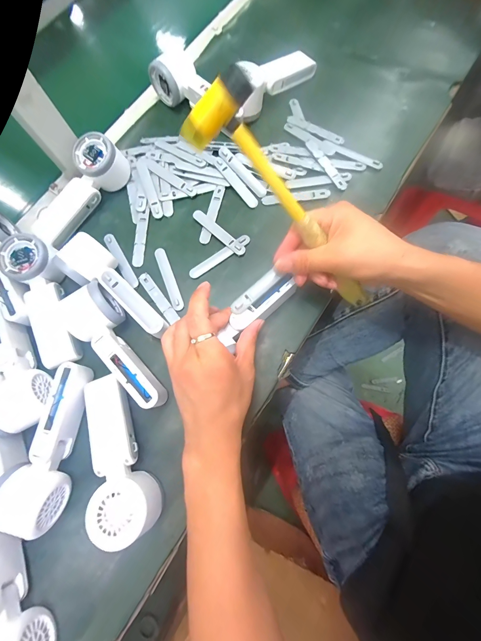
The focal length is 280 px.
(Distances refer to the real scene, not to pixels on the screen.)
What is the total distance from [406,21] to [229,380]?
0.71m

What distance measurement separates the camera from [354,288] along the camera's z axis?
0.34 metres

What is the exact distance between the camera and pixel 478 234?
1.115ft

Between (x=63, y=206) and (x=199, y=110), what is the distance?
11.15 inches

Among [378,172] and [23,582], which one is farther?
[378,172]

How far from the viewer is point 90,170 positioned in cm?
37.6

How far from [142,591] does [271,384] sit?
253mm

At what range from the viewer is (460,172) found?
63.1 centimetres

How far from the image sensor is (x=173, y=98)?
44.3 centimetres

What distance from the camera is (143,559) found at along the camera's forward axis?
307 mm

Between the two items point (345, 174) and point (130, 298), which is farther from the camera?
point (345, 174)

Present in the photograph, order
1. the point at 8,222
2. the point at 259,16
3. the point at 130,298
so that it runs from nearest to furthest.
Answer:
the point at 130,298, the point at 8,222, the point at 259,16

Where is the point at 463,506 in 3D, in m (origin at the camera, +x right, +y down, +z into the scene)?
(0.295, 0.246, 0.373)

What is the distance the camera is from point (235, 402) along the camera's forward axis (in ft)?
0.88

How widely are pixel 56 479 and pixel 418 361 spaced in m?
0.48

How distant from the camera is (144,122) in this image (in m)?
0.45

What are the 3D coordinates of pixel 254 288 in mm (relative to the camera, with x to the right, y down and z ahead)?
(16, -35, 311)

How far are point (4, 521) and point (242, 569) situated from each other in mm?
234

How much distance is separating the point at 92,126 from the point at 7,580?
5.059ft

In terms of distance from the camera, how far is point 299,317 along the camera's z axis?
35.2 centimetres

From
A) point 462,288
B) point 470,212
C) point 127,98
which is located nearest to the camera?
point 462,288

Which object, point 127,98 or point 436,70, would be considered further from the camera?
point 127,98

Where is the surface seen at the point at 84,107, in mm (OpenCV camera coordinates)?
(-662, -900, 1194)
